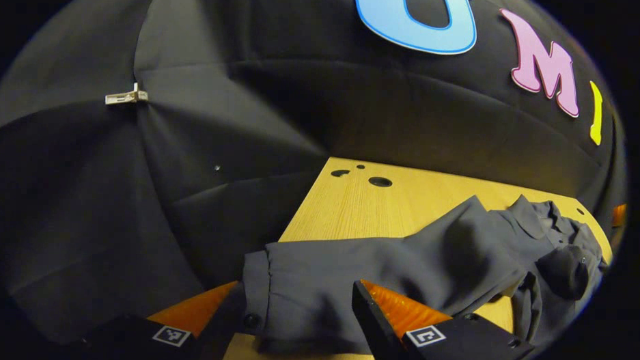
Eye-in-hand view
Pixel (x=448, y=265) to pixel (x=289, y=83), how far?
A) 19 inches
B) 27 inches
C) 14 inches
A
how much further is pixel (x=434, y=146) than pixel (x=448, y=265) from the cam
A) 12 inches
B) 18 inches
A
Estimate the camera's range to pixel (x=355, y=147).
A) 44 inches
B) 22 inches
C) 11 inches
B
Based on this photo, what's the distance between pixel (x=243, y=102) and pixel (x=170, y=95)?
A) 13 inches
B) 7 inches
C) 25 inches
B
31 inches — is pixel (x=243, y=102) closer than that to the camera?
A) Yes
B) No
A
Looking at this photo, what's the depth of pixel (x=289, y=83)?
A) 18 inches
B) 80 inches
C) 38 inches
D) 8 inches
A
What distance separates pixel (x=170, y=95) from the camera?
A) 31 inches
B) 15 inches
B
